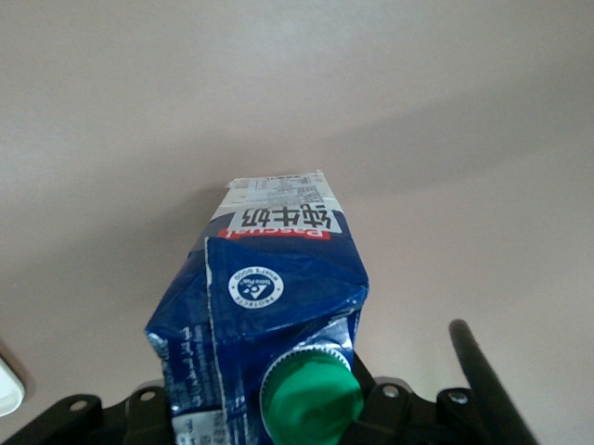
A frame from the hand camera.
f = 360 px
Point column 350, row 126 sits 39.6 centimeters from the camera.
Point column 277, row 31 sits 35.5 centimeters from the camera.
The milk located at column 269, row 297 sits 11.5 centimeters from the camera.
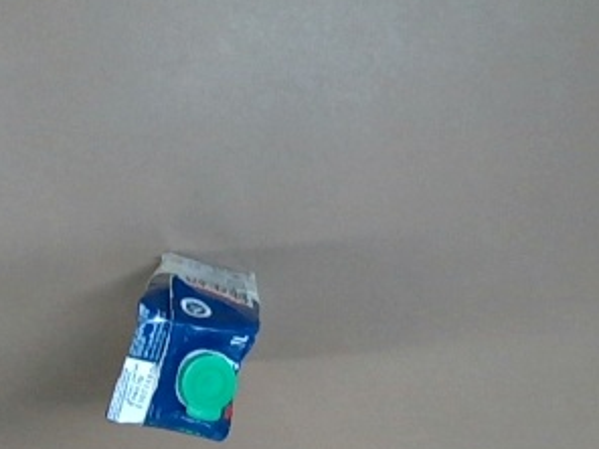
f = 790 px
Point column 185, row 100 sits 59.7 centimeters from the camera.
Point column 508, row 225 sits 64.1 centimeters from the camera.
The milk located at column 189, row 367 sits 41.8 centimeters from the camera.
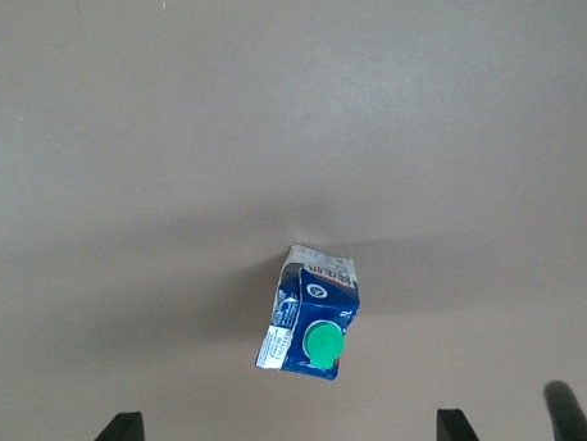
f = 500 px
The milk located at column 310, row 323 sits 39.9 centimeters from the camera.
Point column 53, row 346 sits 61.7 centimeters from the camera.
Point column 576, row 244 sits 57.6 centimeters from the camera.
